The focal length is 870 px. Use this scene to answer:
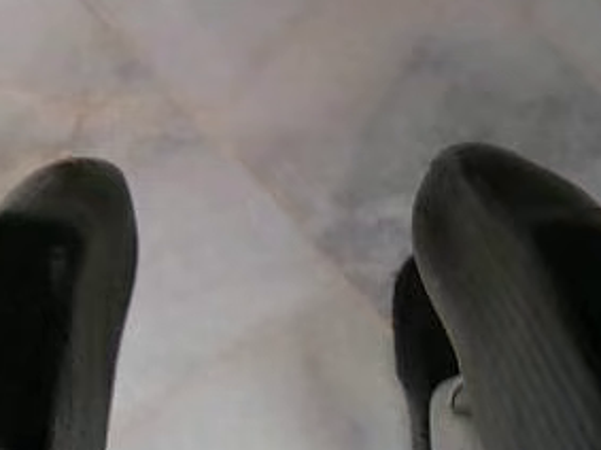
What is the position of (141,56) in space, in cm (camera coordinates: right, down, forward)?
(-13.1, -13.8, 69.5)

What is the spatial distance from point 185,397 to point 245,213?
0.15 metres

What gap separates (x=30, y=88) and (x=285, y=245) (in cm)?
24.5

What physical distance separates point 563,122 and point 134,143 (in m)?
0.34

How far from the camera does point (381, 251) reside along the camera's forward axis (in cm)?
69.9

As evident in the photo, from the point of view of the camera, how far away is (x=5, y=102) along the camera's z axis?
689 millimetres

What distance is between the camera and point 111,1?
2.282 ft

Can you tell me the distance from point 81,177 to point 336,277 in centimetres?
61.2

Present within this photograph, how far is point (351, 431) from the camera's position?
2.275ft

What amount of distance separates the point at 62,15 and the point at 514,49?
371mm

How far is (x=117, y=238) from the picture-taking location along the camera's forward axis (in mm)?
90

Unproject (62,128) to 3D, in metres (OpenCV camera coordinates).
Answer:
(-0.194, -0.078, 0.691)

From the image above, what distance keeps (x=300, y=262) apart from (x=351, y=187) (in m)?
0.07

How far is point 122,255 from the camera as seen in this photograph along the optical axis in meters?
0.09

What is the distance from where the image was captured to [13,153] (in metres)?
0.69

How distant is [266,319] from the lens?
694mm

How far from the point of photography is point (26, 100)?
69.0 cm

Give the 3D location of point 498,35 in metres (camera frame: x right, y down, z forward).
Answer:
(0.159, -0.154, 0.708)
